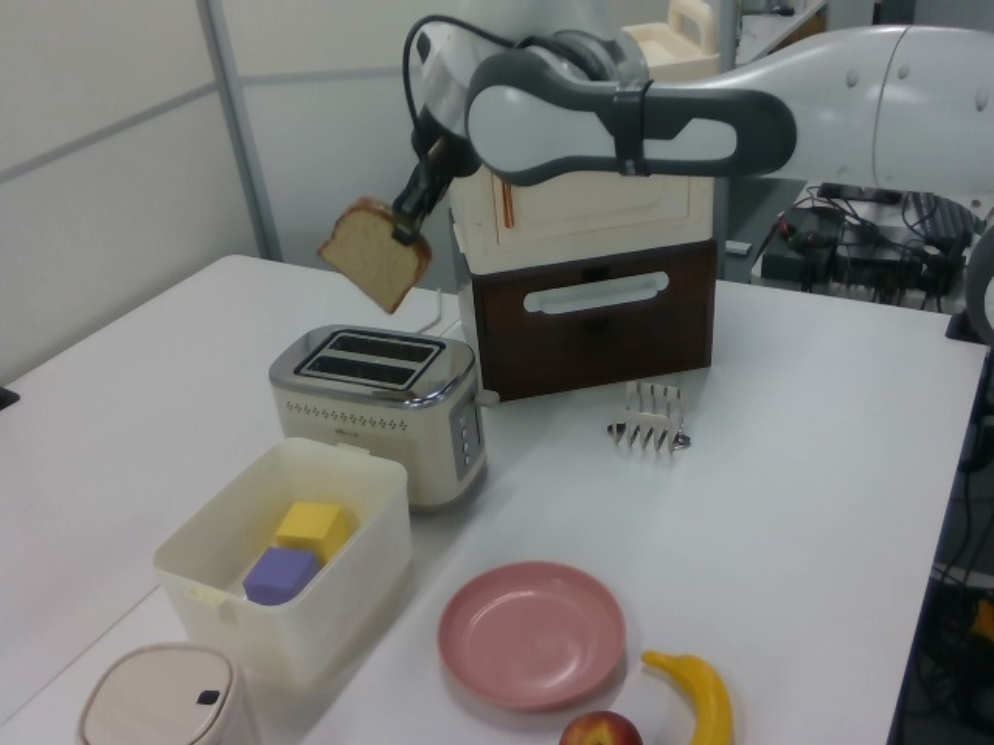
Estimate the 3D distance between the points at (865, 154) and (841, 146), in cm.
1.7
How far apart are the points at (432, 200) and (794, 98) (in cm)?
41.7
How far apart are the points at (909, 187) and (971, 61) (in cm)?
8.8
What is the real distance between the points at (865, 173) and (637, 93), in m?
0.168
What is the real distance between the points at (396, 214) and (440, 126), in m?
0.113
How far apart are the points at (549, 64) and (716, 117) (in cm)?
14.4
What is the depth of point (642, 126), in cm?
67.6
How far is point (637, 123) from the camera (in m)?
0.677
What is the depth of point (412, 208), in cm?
92.1
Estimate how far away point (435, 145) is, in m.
0.892
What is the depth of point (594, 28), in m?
0.767
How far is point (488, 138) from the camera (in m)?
0.730
